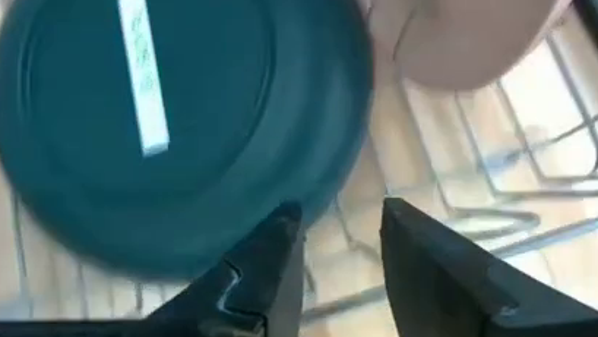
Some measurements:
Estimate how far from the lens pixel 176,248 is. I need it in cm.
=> approx. 19.2 cm
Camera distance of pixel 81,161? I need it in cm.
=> approx. 20.2 cm
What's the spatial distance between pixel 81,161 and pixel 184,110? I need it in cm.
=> approx. 5.0 cm
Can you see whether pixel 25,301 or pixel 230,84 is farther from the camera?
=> pixel 25,301
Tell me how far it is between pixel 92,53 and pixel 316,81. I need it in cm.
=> approx. 9.9 cm
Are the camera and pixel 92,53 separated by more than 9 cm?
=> yep
